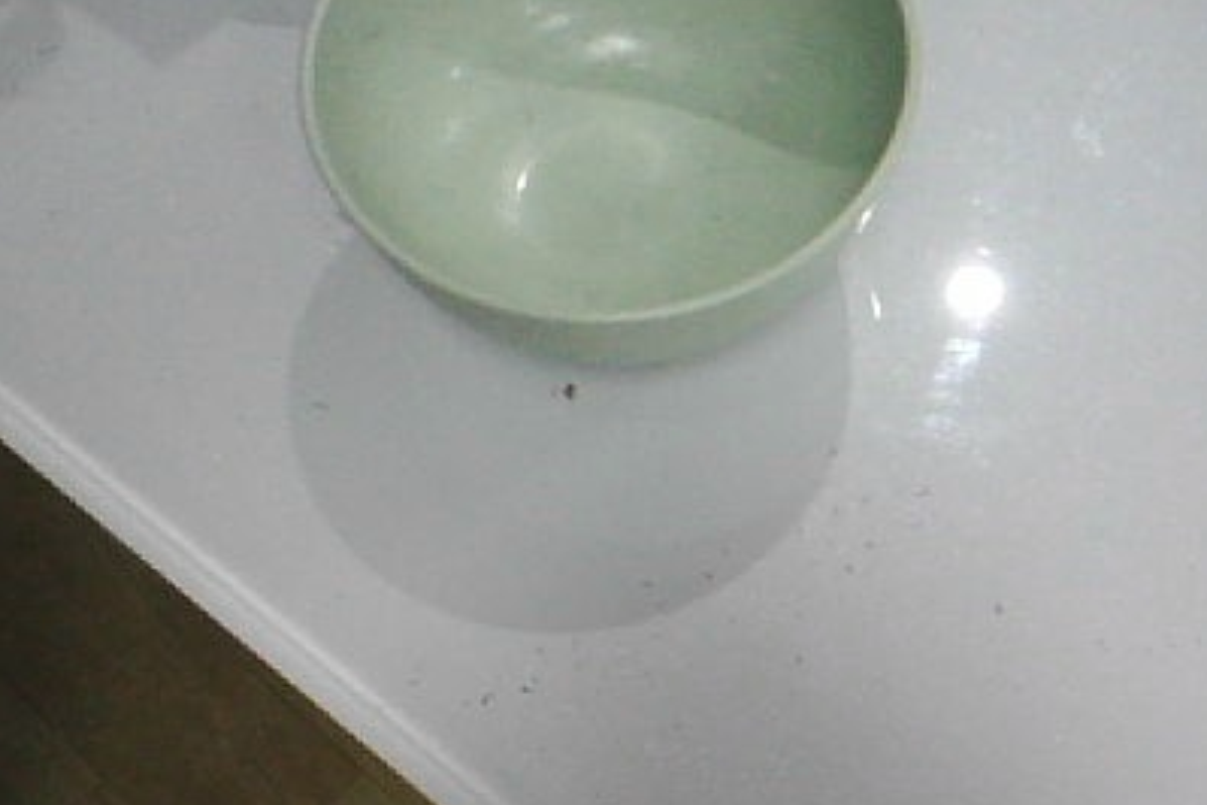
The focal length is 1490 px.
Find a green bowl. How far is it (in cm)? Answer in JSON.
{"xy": [606, 92], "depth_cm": 38.4}
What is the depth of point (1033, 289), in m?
0.369
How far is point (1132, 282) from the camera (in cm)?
37.0
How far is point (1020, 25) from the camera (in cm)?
40.2
